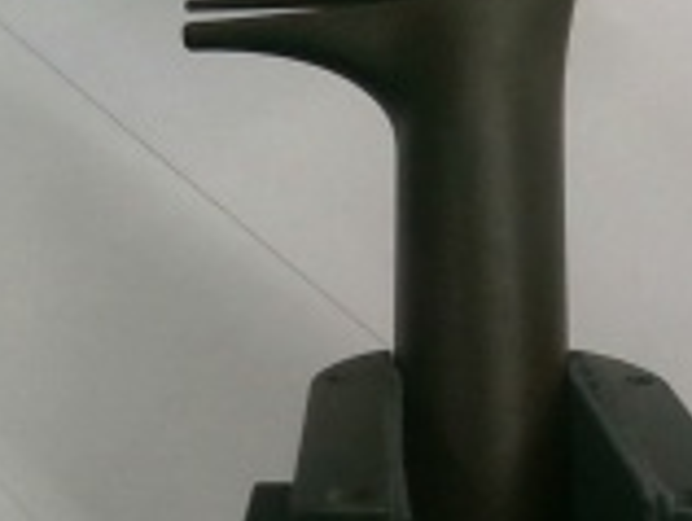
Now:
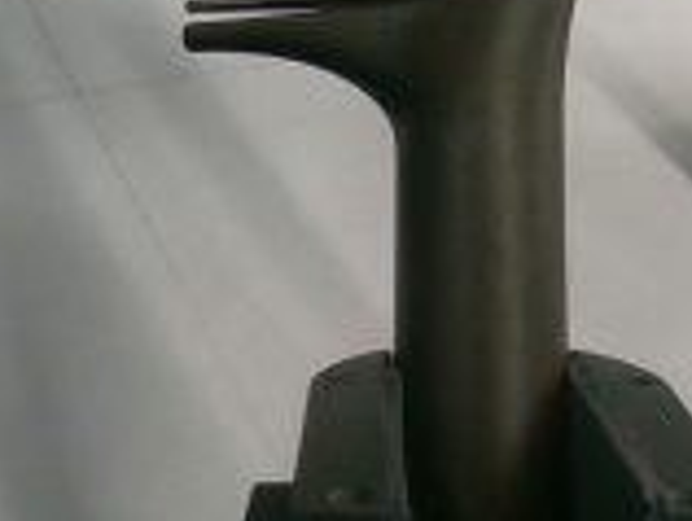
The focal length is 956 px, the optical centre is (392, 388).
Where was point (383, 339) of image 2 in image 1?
out of view
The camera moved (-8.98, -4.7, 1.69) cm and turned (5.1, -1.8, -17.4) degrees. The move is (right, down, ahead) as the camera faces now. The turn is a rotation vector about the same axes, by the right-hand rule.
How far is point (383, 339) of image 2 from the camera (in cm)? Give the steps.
Same point in image 1: out of view, so can't triangulate
Depth by eye ≈ 25.9 cm
